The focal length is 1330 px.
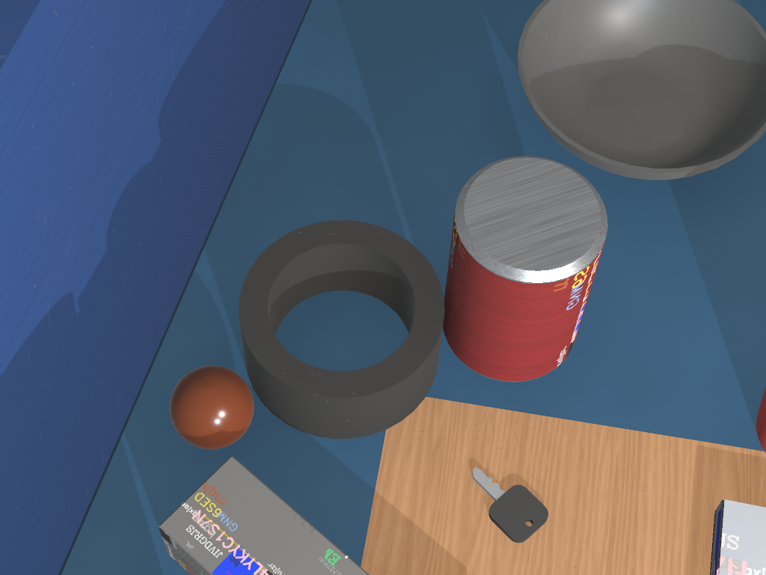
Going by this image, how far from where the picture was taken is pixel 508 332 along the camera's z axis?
0.669 metres

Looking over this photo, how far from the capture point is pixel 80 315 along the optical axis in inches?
31.05

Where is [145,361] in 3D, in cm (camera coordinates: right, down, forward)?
(-16.8, 5.2, 94.2)

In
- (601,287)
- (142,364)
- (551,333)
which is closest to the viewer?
(551,333)

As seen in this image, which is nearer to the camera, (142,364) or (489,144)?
(489,144)

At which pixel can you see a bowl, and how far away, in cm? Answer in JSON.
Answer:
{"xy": [646, 82], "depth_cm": 82.3}

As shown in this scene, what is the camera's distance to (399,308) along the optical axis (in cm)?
73.0

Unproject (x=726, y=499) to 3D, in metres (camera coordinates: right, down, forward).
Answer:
(0.177, 0.109, 0.686)

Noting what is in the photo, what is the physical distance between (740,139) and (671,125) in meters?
0.048

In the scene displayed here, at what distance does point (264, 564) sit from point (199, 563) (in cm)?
3.0

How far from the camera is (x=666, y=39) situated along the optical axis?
83.0cm

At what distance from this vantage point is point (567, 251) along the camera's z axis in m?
0.631

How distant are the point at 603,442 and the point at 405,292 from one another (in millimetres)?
130

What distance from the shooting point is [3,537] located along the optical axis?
759mm

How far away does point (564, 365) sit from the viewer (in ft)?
2.375

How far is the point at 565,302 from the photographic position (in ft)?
2.136

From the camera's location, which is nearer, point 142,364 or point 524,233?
point 524,233

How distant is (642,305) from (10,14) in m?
0.368

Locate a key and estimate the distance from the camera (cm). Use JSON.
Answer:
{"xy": [512, 508], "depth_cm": 67.7}
